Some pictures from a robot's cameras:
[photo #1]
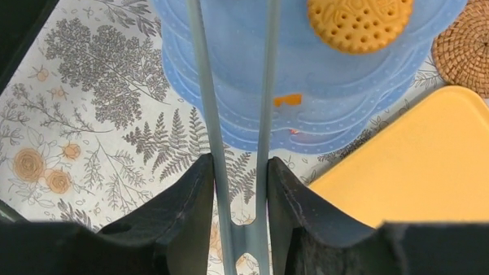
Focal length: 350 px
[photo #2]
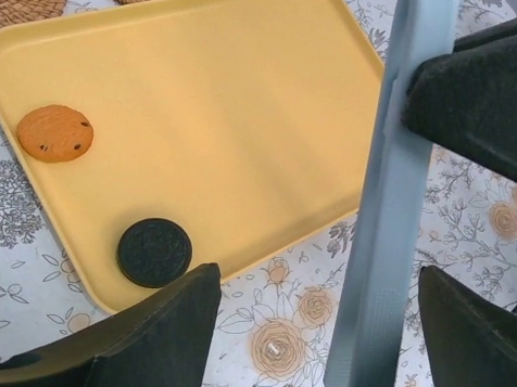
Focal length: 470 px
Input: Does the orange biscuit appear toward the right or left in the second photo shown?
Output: Left
